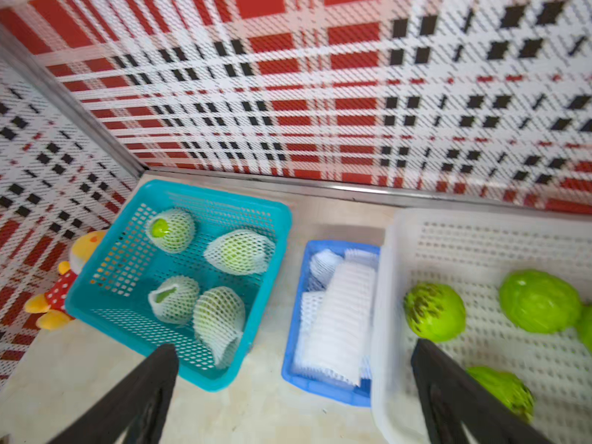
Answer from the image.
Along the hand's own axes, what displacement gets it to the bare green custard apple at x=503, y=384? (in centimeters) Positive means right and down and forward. (22.8, 18.1, 10.4)
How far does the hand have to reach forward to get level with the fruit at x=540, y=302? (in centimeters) 16.1
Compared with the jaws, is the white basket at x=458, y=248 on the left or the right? right
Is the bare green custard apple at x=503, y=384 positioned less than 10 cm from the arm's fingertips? no
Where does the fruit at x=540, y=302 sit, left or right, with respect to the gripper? right
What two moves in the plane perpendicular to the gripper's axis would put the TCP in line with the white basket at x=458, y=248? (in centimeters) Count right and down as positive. (24.9, 11.6)
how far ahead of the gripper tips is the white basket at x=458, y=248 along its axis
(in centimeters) 25.3
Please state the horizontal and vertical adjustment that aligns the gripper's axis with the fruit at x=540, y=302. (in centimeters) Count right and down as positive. (29.4, 12.7)
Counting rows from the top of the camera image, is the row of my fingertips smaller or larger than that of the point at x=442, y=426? smaller
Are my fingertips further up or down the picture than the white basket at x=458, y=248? down
